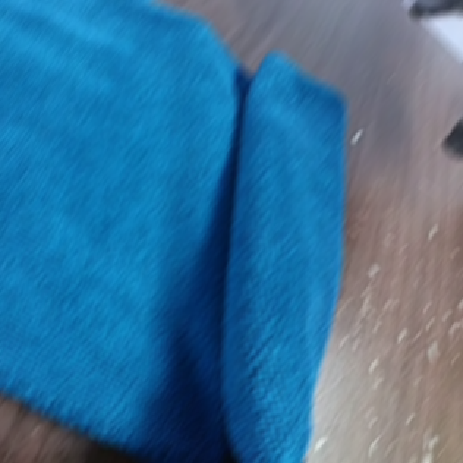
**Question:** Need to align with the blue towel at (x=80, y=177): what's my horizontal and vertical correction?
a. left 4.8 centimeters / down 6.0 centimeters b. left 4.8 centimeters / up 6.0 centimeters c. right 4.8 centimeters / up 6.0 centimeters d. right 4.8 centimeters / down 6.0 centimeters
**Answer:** b

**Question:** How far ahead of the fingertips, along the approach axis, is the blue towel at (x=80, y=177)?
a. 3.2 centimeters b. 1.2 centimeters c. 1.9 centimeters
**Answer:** a

